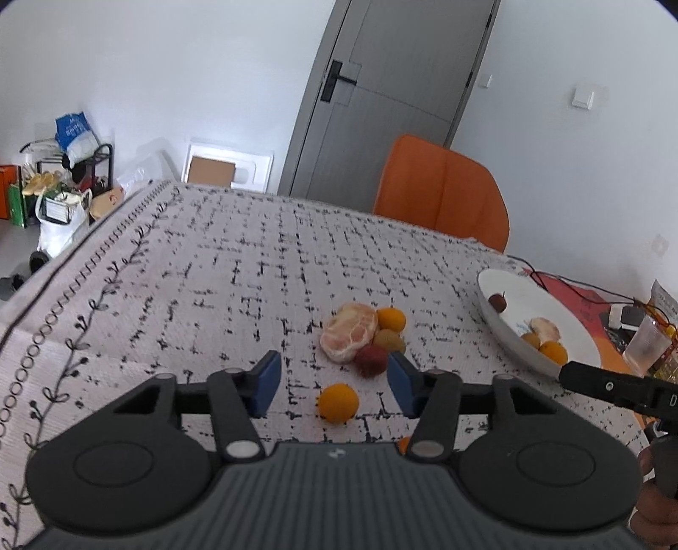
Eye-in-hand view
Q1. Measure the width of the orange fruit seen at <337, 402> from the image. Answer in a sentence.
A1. The orange fruit seen at <337, 402> is roughly 2.5 cm across.

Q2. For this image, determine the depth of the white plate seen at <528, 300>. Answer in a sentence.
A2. The white plate seen at <528, 300> sits 39.7 cm from the camera.

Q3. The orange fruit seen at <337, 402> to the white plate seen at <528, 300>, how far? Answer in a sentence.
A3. The 3D distance between the orange fruit seen at <337, 402> and the white plate seen at <528, 300> comes to 35.7 cm.

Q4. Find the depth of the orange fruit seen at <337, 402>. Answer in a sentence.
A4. The camera depth at the orange fruit seen at <337, 402> is 18.0 cm.

